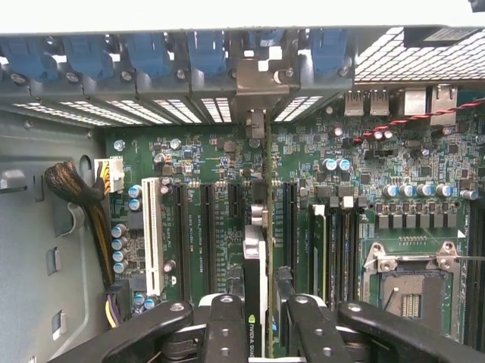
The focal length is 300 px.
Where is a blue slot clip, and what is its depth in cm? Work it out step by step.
Pixel: (145, 57)
Opposite edges: (131, 59), (166, 51)
Apparent span = √((166 − 131)² + (59 − 51)²) = 36 px
Physical span ≈ 1.2 cm
Depth = focal length × physical span ÷ apparent span = 300 × 1.2 ÷ 36 = 10.0 cm
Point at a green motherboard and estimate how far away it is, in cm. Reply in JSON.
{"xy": [205, 150], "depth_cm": 22.2}
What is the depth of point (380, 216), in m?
0.222
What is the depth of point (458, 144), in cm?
22.3
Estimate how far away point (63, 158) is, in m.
0.180
